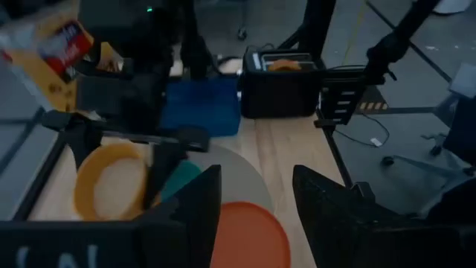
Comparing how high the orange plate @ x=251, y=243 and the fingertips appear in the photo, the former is lower.
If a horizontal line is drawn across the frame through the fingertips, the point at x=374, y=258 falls below it.
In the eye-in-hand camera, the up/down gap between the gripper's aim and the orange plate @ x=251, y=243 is 0.310 meters down.
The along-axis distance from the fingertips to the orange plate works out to 0.283 meters.
